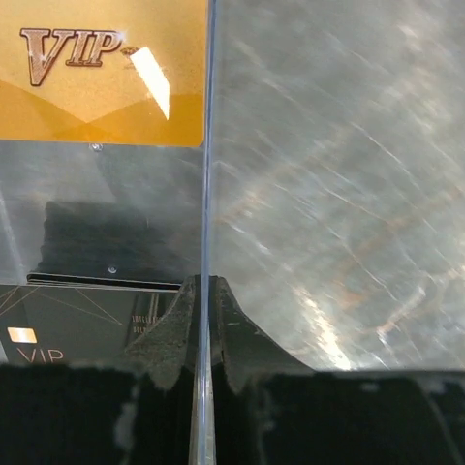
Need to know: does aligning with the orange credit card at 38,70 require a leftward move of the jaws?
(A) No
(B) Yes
B

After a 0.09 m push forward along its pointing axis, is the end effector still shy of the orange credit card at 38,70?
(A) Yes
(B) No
B

